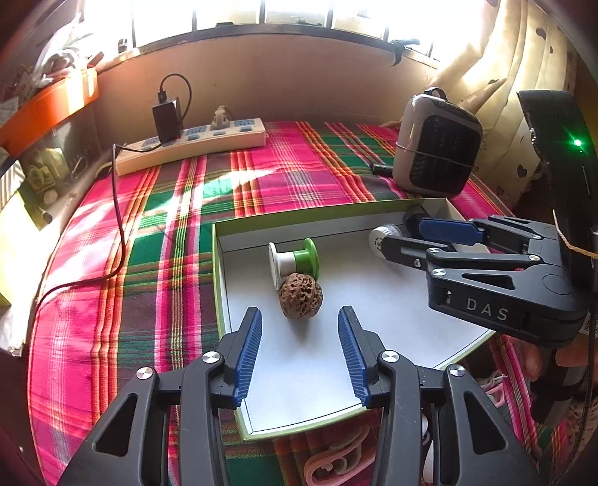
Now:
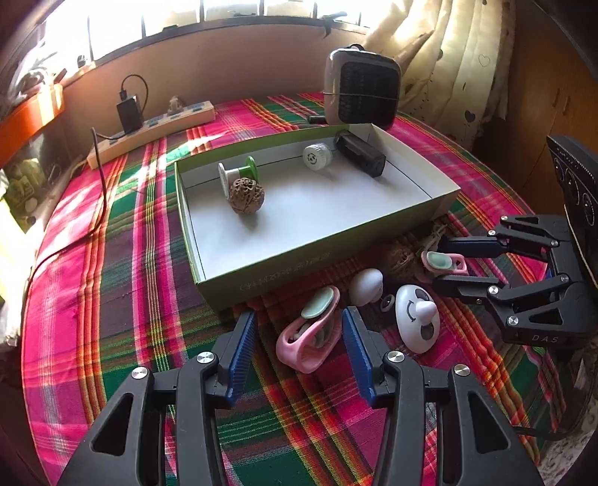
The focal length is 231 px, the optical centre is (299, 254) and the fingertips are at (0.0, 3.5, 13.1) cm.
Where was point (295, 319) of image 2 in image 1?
[324, 450]
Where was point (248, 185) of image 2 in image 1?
[306, 289]
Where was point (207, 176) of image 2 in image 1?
[252, 243]
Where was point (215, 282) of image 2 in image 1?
[263, 436]
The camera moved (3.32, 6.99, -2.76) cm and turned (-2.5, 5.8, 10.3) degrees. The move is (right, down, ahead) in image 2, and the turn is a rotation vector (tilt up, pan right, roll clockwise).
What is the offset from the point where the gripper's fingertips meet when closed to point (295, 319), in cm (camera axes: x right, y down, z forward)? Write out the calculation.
Match in image 1: (324, 450)
Lens distortion: too large to triangulate
Depth by eye ~ 13.8 cm
Right of the camera = (x - centre x) * depth / focal length = (295 - 299) * 13.8 / 231 = -0.2 cm
Down from the camera = (y - centre y) * depth / focal length = (319 - 254) * 13.8 / 231 = 3.9 cm
Offset = (right, down, depth) - fingertips = (-0.2, 3.9, 13.8) - (0.0, 3.5, 13.1) = (-0.2, 0.4, 0.7) cm
Between the fingers? maybe
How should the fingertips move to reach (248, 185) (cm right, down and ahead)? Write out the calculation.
Match in image 1: (306, 289)
Lens distortion: small
Without the rotation = (306, 289) rotated by (2.5, -5.8, -10.3) degrees = (288, 279)
Parallax in y = 279 - 185 = 94 px
Pixels from centre = 279 - 254 = 25 px
Depth = (focal length * move down - pixels from centre * move ahead) / parallax = (231 * 6.99 - 25 * (-2.76)) / 94 = (1614.69 - (-69)) / 94 = 1683.69 / 94 = 17.9 cm
Right of the camera ~ -4.1 cm
Down from the camera ~ -5.6 cm
Offset = (right, down, depth) - fingertips = (-4.1, -5.6, 17.9) - (0.0, 3.5, 13.1) = (-4.1, -9.1, 4.8) cm
Between the fingers? no
